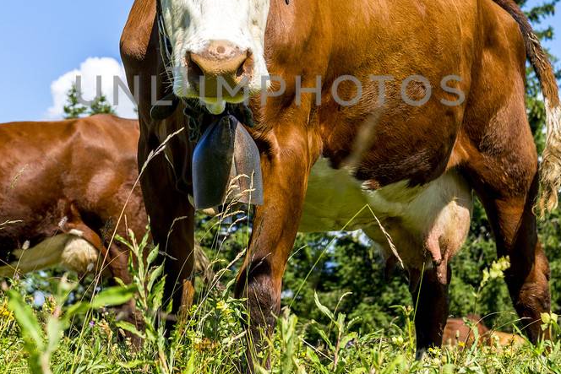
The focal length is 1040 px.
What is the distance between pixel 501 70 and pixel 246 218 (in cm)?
287

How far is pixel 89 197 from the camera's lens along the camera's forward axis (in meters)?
13.2

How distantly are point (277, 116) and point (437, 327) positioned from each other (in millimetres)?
2790

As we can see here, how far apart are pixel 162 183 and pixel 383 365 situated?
2.52 metres

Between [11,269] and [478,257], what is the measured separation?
1054 centimetres

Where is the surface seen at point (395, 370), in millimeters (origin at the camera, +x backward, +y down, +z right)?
(-1990, 341, 216)

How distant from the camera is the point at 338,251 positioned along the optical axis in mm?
20643

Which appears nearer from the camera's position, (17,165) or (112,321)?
(112,321)

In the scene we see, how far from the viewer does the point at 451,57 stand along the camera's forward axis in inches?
233

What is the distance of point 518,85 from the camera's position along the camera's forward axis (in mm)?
6886

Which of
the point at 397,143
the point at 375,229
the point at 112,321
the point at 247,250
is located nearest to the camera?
the point at 112,321

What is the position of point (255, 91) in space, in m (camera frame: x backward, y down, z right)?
(-4.06, -0.38, -0.10)

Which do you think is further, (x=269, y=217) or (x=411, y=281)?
(x=411, y=281)

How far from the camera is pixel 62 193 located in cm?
1318

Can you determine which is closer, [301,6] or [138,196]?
[301,6]

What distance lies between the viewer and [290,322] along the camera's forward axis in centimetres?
218

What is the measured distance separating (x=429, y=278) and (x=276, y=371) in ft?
14.8

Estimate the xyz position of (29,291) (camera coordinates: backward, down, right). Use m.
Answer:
(-6.95, 0.69, -1.66)

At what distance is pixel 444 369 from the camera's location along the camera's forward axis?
107 inches

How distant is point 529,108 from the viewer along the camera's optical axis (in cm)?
2153

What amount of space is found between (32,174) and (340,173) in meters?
8.39

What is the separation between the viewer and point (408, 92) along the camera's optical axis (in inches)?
220

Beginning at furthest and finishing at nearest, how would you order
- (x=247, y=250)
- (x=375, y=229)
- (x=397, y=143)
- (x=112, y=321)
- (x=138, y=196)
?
1. (x=138, y=196)
2. (x=375, y=229)
3. (x=397, y=143)
4. (x=247, y=250)
5. (x=112, y=321)
